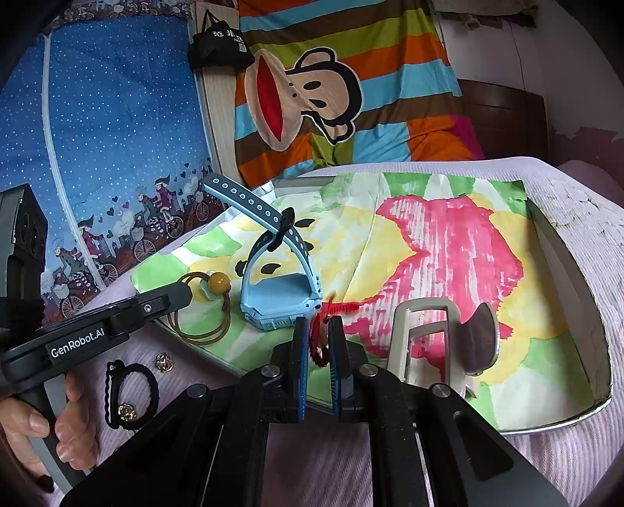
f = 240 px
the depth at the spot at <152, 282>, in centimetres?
Approx. 17.7 centimetres.
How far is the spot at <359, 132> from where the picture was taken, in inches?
Approx. 41.5 inches.
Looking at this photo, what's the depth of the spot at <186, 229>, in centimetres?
Approx. 91.6 centimetres.
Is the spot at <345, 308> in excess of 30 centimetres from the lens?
Nope.
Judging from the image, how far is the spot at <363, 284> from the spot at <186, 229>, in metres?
Approx. 0.954 metres.
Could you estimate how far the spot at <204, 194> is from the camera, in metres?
Approx. 1.001 metres.
